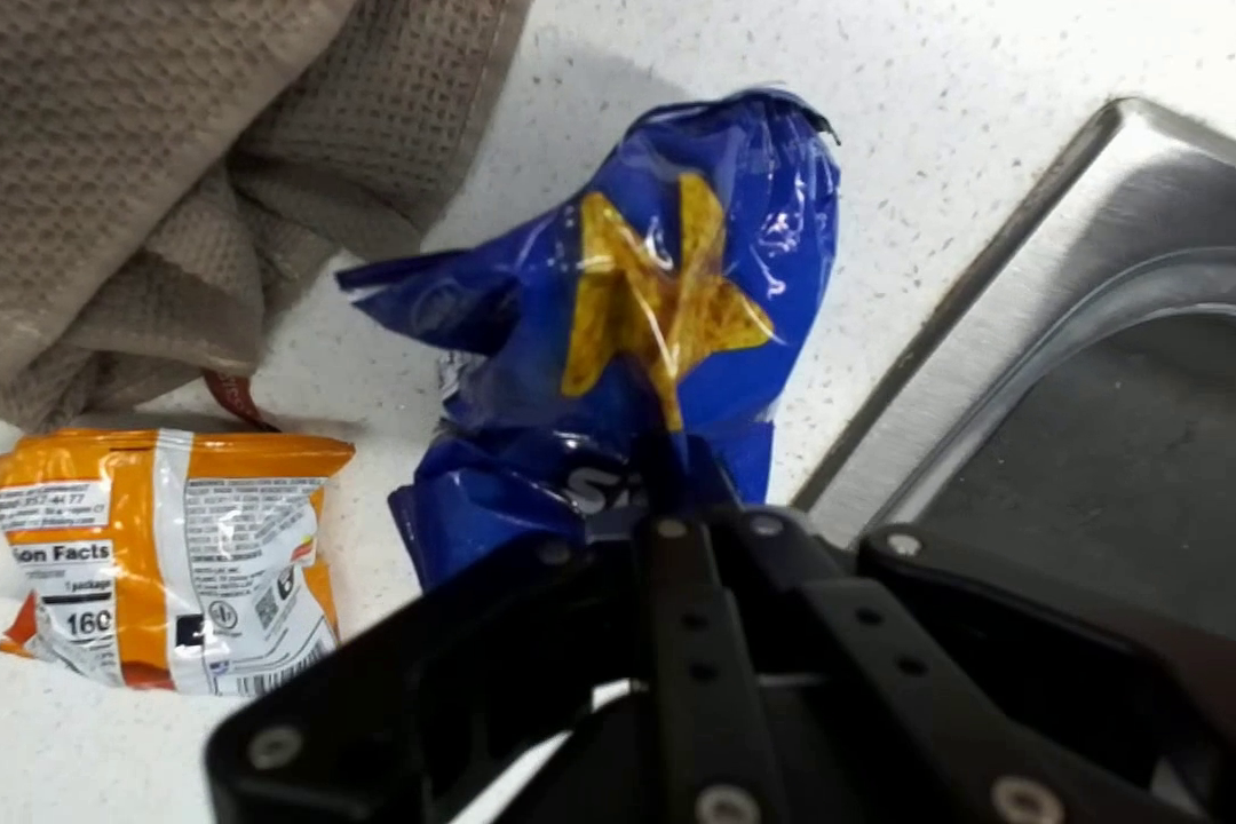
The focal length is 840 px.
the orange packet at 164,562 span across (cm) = 10
